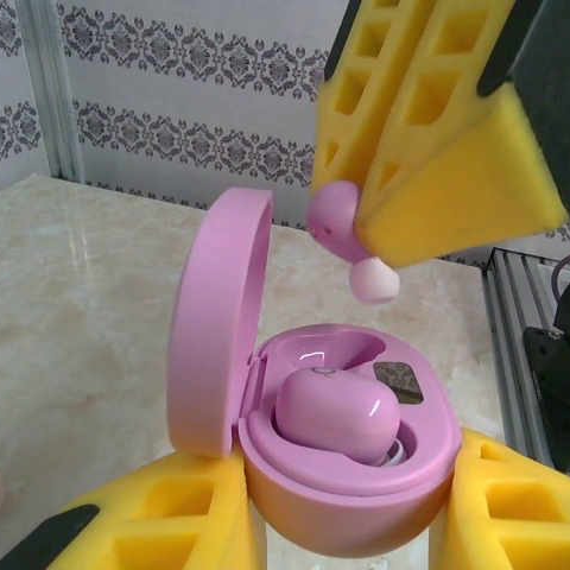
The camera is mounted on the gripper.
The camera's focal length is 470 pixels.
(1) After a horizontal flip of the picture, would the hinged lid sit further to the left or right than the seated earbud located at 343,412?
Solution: Right
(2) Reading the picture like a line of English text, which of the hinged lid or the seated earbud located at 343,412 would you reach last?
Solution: The seated earbud
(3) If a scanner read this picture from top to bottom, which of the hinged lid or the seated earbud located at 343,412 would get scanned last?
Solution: The seated earbud
